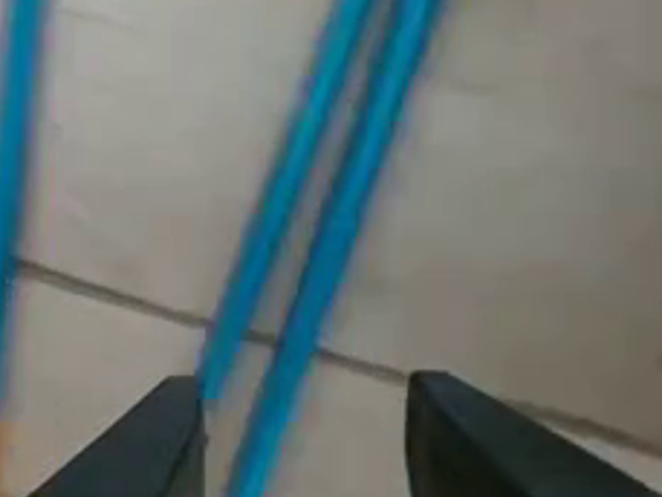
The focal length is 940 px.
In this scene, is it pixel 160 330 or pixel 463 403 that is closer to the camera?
pixel 463 403

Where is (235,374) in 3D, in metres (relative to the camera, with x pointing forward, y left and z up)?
(0.140, 0.014, -0.019)

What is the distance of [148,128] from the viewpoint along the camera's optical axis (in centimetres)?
13.8

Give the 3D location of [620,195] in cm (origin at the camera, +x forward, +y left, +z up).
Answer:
(14.2, -4.2, 0.8)

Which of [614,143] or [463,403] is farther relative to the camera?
[614,143]

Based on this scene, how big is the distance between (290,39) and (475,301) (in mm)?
47

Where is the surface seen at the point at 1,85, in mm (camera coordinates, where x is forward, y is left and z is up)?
(137, 49, 24)

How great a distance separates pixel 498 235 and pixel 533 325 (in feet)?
0.05

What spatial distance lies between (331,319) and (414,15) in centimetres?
4.5

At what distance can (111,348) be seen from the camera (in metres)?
0.14

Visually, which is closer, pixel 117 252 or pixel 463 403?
pixel 463 403

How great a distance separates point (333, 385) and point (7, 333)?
5.0 centimetres

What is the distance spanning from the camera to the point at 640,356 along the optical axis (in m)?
0.14

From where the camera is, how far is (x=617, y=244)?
0.467 ft

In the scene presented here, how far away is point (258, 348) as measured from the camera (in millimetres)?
140

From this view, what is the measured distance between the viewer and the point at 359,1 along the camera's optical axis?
13.8 centimetres

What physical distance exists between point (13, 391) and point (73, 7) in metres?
0.06

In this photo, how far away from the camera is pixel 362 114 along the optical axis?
139mm

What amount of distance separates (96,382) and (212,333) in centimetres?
1.9

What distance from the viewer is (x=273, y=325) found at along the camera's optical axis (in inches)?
5.51

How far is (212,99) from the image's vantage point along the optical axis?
13.9 centimetres
